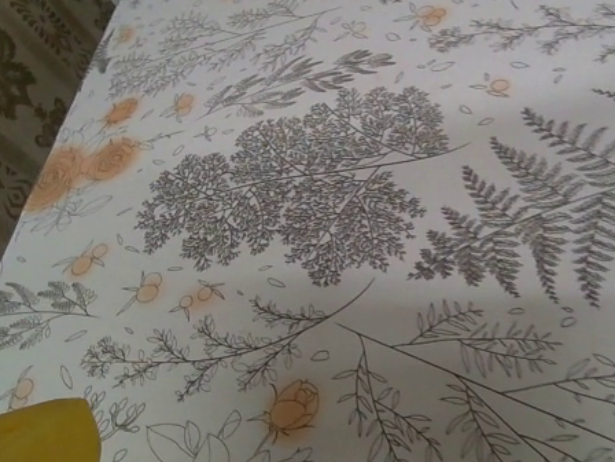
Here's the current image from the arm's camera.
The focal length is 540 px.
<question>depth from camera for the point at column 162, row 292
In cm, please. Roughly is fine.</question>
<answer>Estimated at 24 centimetres.</answer>
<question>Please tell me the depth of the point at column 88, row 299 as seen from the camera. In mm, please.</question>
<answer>259 millimetres or so.</answer>
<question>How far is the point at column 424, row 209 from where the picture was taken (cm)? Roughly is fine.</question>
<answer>Roughly 21 centimetres from the viewpoint.</answer>
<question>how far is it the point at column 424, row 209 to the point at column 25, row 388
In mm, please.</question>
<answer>approx 190 millimetres</answer>
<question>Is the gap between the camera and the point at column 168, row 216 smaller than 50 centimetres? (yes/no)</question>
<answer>Yes.</answer>
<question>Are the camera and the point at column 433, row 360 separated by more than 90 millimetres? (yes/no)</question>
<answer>Yes.</answer>
